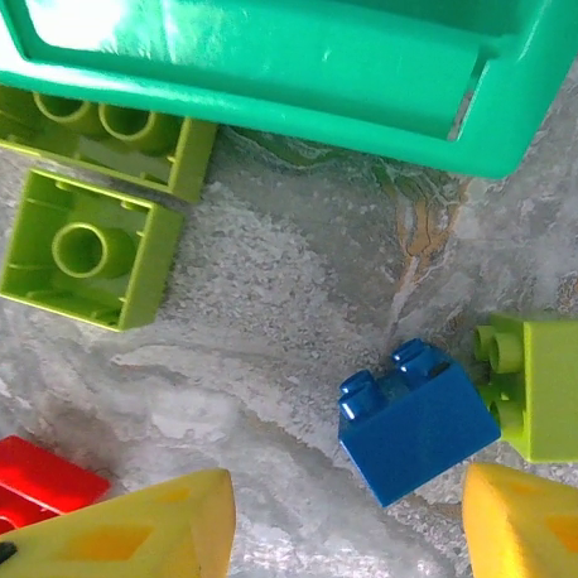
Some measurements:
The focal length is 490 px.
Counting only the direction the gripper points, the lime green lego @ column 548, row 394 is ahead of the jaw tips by 1.9 centimeters.
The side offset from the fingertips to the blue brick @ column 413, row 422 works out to 1.4 centimeters to the right.
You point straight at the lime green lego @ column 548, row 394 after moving 4.4 centimeters to the right and 0.8 centimeters up.
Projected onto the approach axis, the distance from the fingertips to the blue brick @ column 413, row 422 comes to 1.7 centimeters.
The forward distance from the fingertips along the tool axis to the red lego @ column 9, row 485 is 1.8 centimeters.
